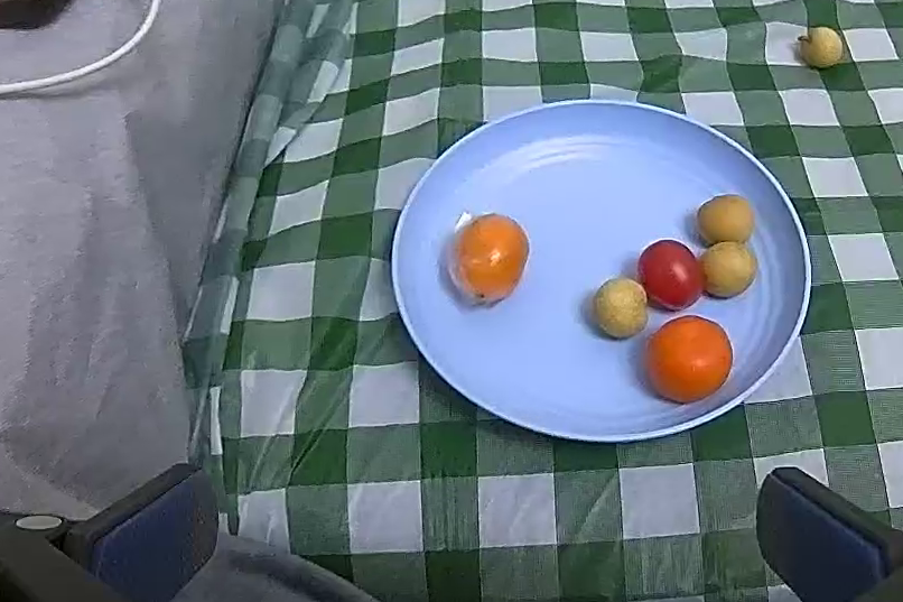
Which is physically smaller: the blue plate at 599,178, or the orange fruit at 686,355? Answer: orange fruit
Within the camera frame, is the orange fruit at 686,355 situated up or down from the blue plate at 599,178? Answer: down
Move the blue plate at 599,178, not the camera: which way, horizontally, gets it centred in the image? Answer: left
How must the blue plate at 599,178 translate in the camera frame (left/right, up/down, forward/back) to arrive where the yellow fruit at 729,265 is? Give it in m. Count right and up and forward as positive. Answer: [0.05, -0.04, -0.05]
